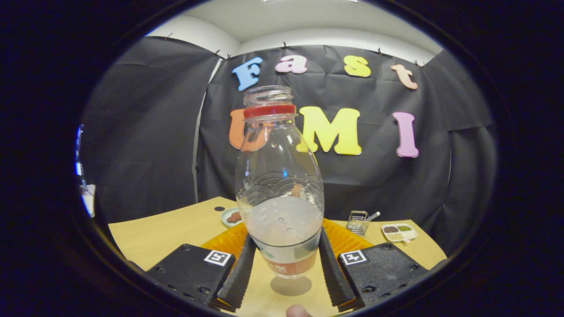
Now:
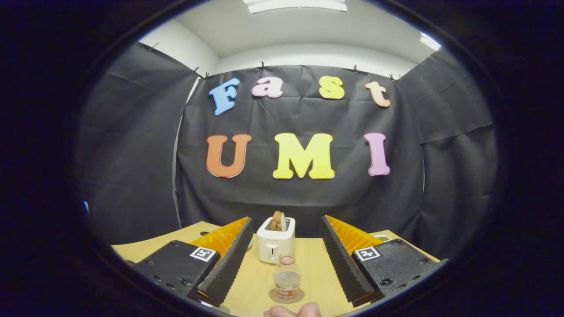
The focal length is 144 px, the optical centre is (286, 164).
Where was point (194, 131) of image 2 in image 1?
[217, 107]
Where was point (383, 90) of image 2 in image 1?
[409, 73]
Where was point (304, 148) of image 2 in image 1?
[330, 121]
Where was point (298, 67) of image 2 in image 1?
[322, 47]
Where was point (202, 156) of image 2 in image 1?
[225, 130]
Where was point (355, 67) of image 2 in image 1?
[379, 49]
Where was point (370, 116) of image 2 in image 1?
[398, 97]
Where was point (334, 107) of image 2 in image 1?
[361, 84]
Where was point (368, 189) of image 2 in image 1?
[395, 172]
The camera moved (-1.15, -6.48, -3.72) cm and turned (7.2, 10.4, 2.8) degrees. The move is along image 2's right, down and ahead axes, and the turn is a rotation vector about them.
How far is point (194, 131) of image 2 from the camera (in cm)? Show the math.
In image 1: (217, 107)
Lens distortion: too large to triangulate
Depth ≈ 89.0 cm
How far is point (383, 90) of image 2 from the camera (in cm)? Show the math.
In image 1: (409, 73)
Lens distortion: too large to triangulate
Depth ≈ 82.8 cm
